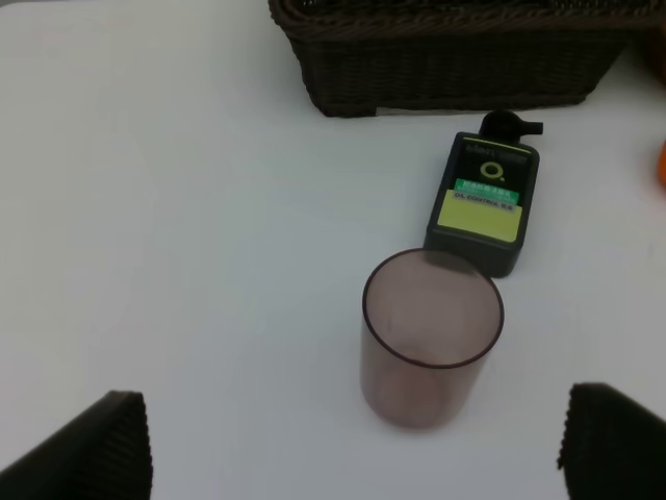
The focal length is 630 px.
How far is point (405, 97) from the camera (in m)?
0.52
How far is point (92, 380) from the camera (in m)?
0.39
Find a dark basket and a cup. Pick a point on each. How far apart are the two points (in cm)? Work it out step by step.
Dark basket: pixel (458, 57), depth ≈ 48.4 cm
Cup: pixel (429, 335), depth ≈ 38.0 cm
Offset in the image plane ≈ 20.2 cm
Depth offset = 48.4 - 38.0 = 10.4 cm
Distance = sqrt(offset in the image plane^2 + depth offset^2) = sqrt(20.2^2 + 10.4^2) = 22.7 cm
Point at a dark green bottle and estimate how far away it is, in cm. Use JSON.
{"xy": [484, 201], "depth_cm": 43.4}
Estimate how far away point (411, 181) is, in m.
0.50
